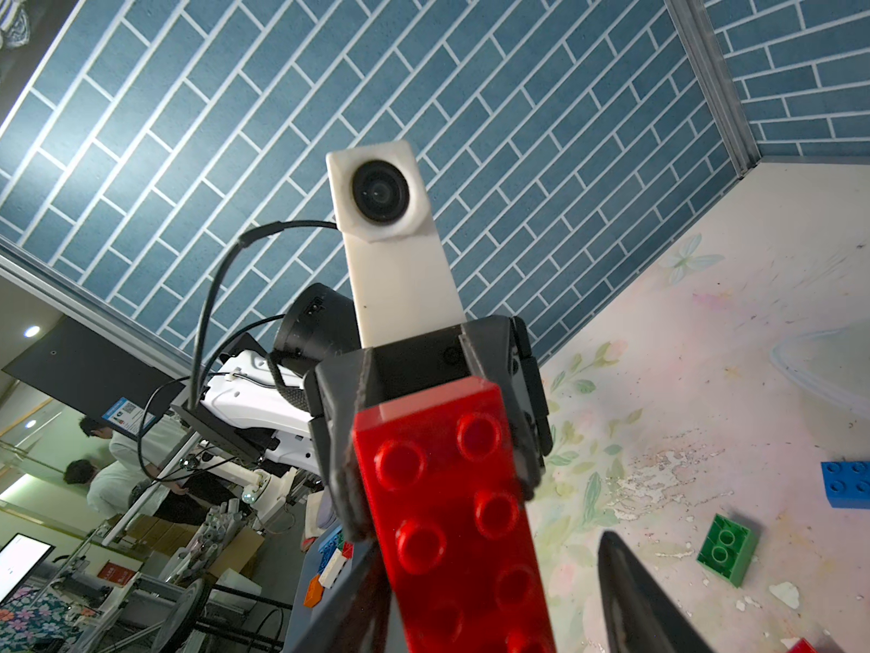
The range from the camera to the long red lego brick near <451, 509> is 7.3 cm.
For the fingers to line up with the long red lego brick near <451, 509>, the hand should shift 0.7 cm left.
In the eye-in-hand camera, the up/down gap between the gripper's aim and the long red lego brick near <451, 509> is 2.7 cm up.
